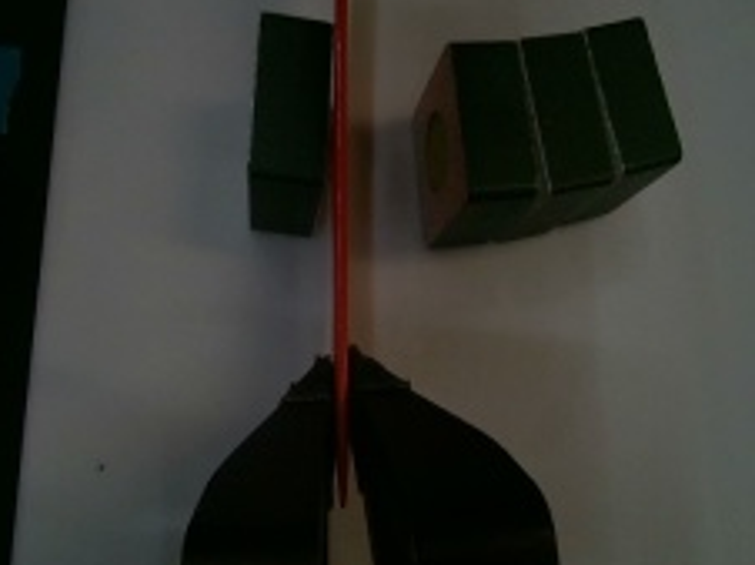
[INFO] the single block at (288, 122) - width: 1.7cm.
